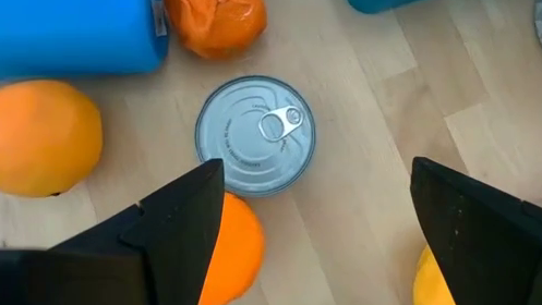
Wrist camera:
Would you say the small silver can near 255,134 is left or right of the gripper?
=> left
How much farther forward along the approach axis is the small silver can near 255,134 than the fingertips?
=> 13.5 centimetres
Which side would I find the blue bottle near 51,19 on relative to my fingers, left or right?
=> left
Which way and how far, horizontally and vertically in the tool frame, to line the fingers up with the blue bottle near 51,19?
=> left by 15.7 centimetres and up by 3.3 centimetres
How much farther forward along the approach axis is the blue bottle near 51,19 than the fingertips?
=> 12.8 centimetres
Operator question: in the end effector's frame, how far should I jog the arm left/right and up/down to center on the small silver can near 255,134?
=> left by 3.3 centimetres and down by 4.8 centimetres
